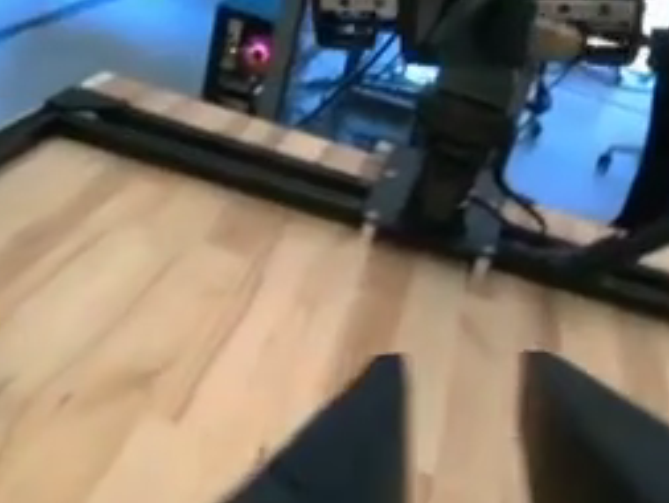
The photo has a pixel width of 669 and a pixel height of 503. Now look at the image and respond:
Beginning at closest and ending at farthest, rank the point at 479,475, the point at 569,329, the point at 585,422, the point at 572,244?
the point at 585,422, the point at 479,475, the point at 569,329, the point at 572,244

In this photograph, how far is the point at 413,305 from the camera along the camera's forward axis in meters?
0.697

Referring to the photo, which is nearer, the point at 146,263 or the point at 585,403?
the point at 585,403

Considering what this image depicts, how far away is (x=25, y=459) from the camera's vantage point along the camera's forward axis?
464 millimetres

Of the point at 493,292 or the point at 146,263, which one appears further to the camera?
the point at 493,292

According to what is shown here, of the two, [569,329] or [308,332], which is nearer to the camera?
[308,332]

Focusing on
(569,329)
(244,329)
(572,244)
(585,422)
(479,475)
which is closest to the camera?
(585,422)

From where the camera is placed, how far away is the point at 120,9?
407.6 centimetres

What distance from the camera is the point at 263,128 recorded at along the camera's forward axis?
36.75 inches

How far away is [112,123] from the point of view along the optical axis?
0.838 metres

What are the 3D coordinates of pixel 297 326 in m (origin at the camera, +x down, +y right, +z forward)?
(0.055, -0.026, 0.632)

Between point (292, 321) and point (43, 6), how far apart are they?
3.693 meters

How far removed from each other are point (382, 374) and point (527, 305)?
0.666 m

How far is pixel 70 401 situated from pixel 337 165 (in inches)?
17.47

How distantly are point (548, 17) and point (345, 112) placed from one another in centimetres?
276.8

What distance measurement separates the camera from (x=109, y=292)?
0.616m

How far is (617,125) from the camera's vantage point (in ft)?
13.692

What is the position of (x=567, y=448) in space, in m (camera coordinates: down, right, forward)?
(0.019, 0.023, 0.083)

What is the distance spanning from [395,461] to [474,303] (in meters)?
0.653

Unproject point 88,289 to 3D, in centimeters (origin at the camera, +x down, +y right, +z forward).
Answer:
(2.7, -17.2, 61.3)

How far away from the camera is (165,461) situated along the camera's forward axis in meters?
0.486

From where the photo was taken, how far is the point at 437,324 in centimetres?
68.1

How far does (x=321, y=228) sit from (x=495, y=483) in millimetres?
313
